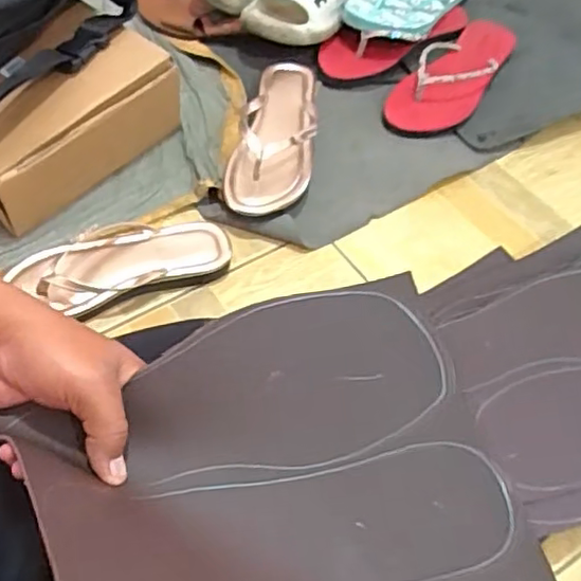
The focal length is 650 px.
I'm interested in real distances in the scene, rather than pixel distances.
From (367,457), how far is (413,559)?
0.178ft

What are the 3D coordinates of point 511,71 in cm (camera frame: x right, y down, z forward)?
(28.8, -29.3, 94.3)

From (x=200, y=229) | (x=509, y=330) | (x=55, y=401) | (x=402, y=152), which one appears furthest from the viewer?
(x=402, y=152)

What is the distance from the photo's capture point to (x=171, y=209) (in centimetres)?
74.6

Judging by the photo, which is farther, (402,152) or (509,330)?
(402,152)

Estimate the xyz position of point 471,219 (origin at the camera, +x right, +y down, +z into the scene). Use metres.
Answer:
(0.200, -0.080, 0.790)

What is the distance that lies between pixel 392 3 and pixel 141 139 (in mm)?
395

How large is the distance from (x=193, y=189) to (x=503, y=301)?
35.2 cm

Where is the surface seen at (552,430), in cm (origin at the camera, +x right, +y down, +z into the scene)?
(21.2, 11.7, 58.1)

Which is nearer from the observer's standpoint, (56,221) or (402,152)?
(56,221)

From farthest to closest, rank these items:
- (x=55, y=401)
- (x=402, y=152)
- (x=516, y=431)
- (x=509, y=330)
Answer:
1. (x=402, y=152)
2. (x=509, y=330)
3. (x=516, y=431)
4. (x=55, y=401)

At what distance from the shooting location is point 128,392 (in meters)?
0.346

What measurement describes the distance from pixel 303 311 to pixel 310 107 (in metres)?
0.497

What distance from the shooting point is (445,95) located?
0.872 metres

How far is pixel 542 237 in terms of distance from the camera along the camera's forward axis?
0.787 m

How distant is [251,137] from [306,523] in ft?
1.650

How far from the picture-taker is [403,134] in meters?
0.861

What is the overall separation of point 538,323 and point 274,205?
0.286m

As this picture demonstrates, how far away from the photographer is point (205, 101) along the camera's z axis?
0.854 metres

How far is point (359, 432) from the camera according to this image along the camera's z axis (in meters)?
0.367

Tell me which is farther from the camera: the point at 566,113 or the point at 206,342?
the point at 566,113

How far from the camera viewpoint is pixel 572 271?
27.04 inches

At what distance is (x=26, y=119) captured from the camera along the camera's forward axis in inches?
26.96
